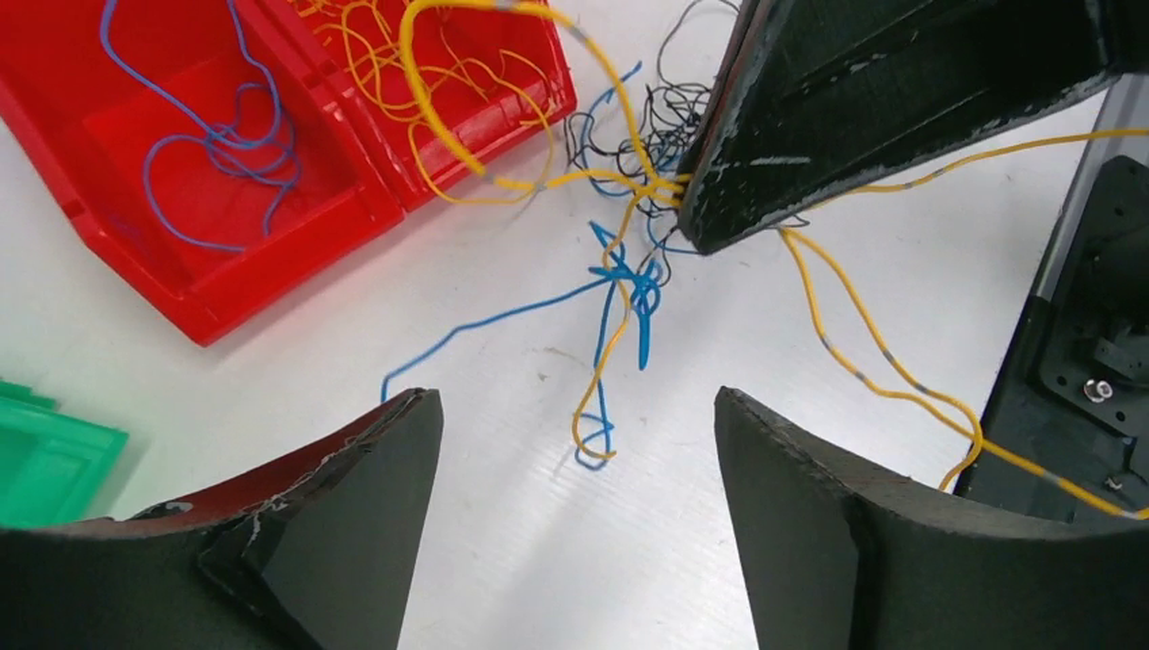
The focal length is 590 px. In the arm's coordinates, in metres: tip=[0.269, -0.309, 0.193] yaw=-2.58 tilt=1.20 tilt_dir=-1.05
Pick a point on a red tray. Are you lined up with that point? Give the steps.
Red tray: at (488, 122)
Going straight down, the gripper lands at: (542, 467)
Offset right in the picture ≈ -0.037 m
Offset up in the picture ≈ 0.179 m
Picture right, in the arm's axes = (cos(yaw), sin(yaw)) = (cos(-2.58), sin(-2.58)) = (-0.846, -0.533)
Picture up, in the arm's axes = (-sin(yaw), cos(yaw)) = (0.533, -0.846)
Move = offset right · picture right + offset up · picture up = -0.037 · (-0.846, -0.533) + 0.179 · (0.533, -0.846) = (0.127, -0.132) m
Target = tip + move = (0.269, -0.309) + (0.127, -0.132) = (0.396, -0.441) m
Length of the move = √(0.127² + (-0.132)²) = 0.183 m
Lined up (within 0.02 m)? 0.183 ≥ 0.02, so no
